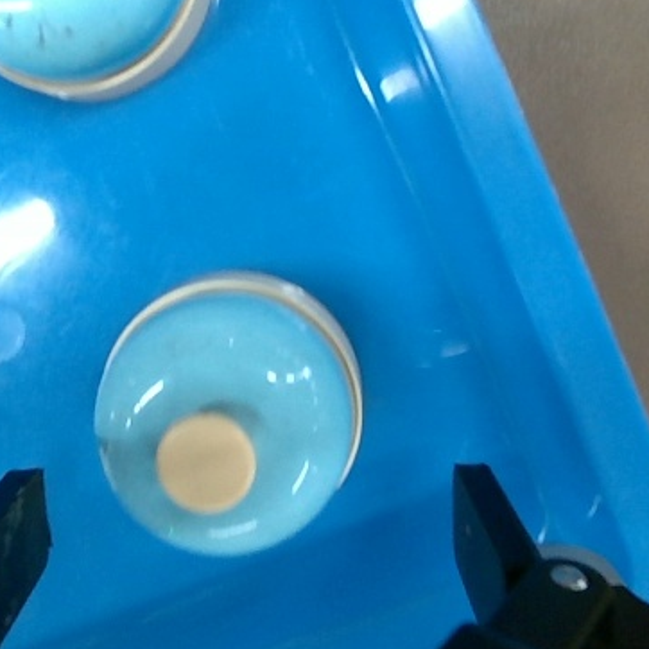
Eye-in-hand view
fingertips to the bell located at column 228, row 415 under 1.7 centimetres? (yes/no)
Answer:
no
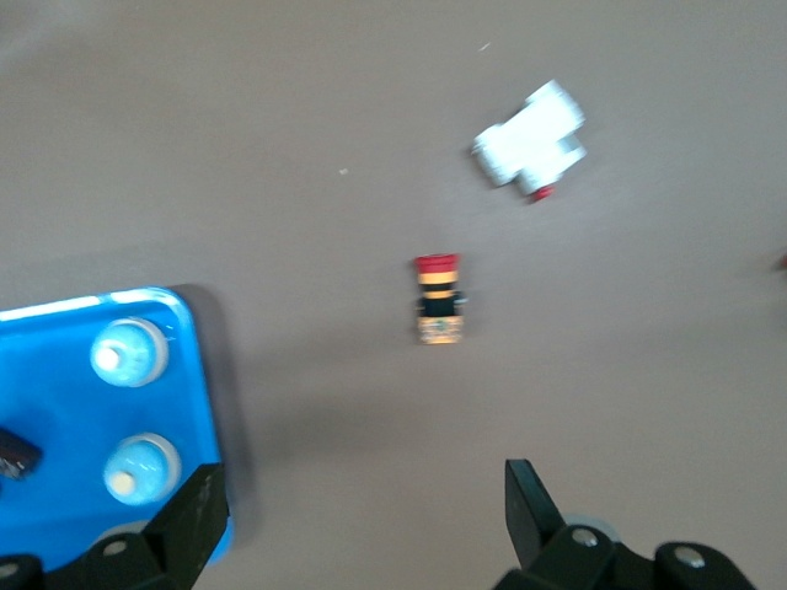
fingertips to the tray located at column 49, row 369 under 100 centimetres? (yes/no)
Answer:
yes
